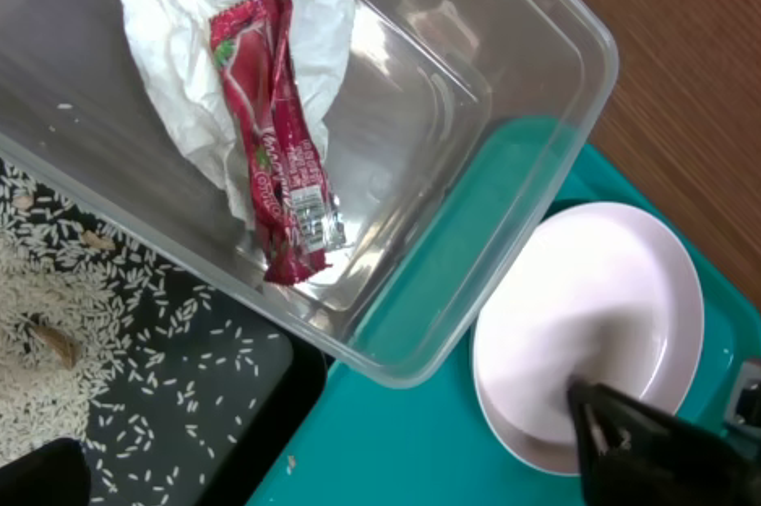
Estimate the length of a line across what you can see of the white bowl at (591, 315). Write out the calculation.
Actual span ≈ 17.2 cm
Edges: (479, 397), (691, 265)
Span in pixels = √((691 − 479)² + (397 − 265)²) = 250 px
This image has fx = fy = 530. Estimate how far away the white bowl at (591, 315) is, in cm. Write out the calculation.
Distance = focal length × actual span / span in pixels = 530 × 17.2 / 250 = 36.5 cm
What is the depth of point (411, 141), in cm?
31.4
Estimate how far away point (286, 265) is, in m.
0.236
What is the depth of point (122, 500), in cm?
29.7
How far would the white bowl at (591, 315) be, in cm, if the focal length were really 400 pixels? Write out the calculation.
Distance = focal length × actual span / span in pixels = 400 × 17.2 / 250 = 27.5 cm
